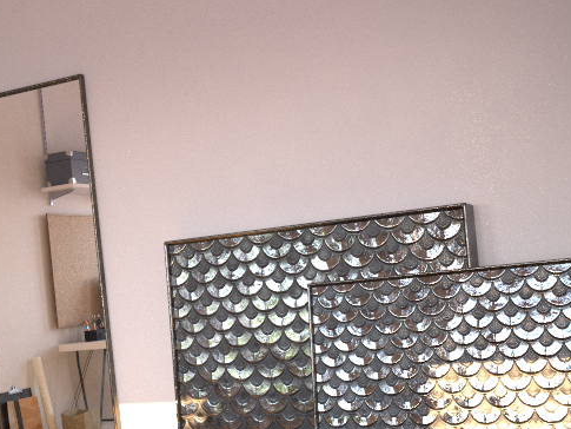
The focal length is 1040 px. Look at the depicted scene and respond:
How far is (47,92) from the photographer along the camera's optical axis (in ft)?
15.1

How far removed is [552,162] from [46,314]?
2.27 metres

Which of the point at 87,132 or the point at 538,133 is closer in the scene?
the point at 538,133

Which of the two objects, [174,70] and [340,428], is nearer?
[340,428]

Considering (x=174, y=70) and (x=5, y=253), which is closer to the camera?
(x=174, y=70)

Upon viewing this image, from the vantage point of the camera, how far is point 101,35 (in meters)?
4.49

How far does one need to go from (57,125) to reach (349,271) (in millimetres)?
1536

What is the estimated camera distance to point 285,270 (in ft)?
13.2

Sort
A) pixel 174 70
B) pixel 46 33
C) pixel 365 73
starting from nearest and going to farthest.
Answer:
pixel 365 73 < pixel 174 70 < pixel 46 33

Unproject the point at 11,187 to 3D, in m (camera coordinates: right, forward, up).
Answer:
(-1.25, 4.69, 0.12)

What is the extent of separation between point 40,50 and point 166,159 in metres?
0.83

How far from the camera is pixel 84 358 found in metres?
4.51

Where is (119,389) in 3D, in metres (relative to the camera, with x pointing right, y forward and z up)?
(-0.72, 4.45, -0.76)

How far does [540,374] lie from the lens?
3.50 m

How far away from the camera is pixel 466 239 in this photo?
3.72 metres

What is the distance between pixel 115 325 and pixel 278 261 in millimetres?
874

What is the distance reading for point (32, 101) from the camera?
183 inches

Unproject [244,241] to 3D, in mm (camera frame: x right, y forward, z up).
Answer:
(-163, 4104, -105)

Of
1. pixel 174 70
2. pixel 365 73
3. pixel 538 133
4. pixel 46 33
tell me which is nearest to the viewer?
pixel 538 133

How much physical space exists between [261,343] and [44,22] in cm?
177

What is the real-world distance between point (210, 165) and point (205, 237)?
1.01 ft

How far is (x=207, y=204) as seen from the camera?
427cm

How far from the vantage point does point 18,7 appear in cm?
468
